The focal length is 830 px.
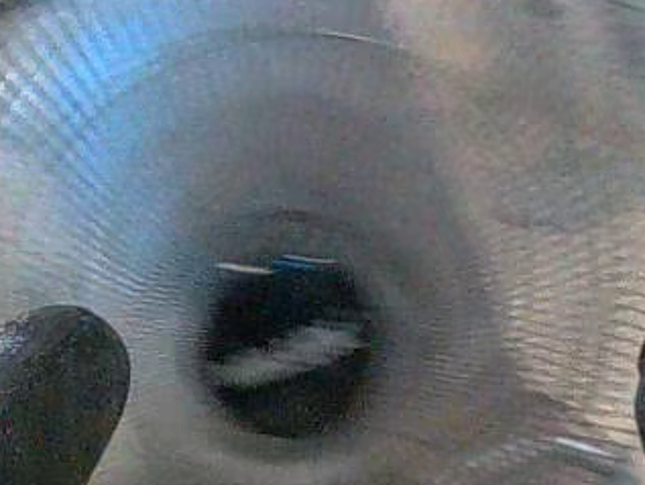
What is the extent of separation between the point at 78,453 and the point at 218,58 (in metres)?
0.30

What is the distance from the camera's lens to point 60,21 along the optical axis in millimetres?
355

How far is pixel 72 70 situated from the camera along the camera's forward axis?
358 millimetres

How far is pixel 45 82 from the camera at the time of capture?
35.8cm

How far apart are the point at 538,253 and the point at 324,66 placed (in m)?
0.14

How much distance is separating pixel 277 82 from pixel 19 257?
137 mm

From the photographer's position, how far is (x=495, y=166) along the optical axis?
0.39 metres

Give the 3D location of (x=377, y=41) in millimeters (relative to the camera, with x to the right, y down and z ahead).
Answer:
(24, -87, 368)

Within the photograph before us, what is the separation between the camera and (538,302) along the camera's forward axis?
40.7 centimetres

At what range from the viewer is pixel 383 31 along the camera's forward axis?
36.8 cm

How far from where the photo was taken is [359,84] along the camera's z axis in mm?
370

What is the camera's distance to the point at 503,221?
1.289 feet

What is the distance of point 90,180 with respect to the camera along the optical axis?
364mm

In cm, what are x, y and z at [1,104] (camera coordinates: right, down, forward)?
(-13.8, -5.9, 35.8)

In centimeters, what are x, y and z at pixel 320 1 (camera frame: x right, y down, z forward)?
(-0.1, -10.4, 36.3)

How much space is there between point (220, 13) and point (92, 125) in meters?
0.07
